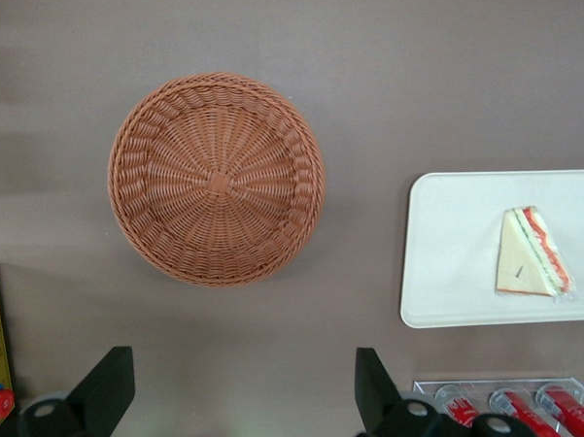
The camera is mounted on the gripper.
### Determine the left-right offset of the round reddish-brown wicker basket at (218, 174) from the fingertips. (Unit: cm)
left: 6.9 centimeters

### If the gripper moves 80 centimeters in the direction it points, is it still short of the round reddish-brown wicker basket, or not? Return a boolean.
false

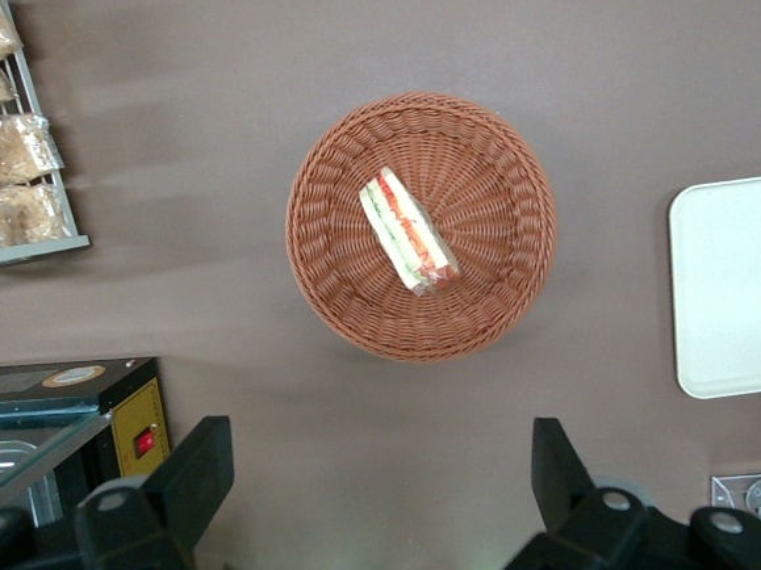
### Determine the left-right offset of the round reddish-brown wicker basket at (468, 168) from the fingertips. (Unit: cm)
right: 6.5 centimeters

### If the gripper moves 60 centimeters in the direction it points, is it still short of the round reddish-brown wicker basket, or not? Return a boolean.
false

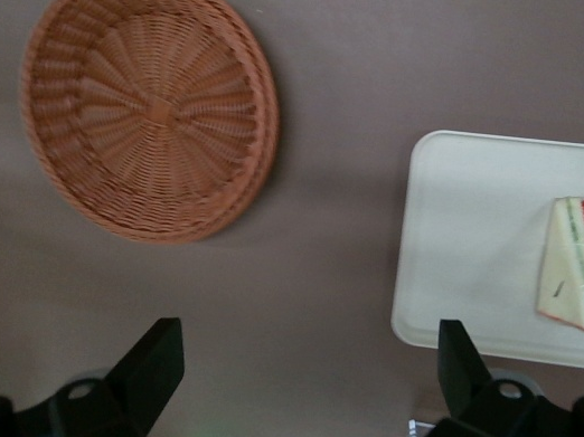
### Determine the left-right offset of the round reddish-brown wicker basket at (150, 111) from the fingertips. (Unit: cm)
left: 21.4 centimeters

### If the gripper moves 15 centimeters in the direction it points, is it still short of the round reddish-brown wicker basket, or not? Return a boolean.
true

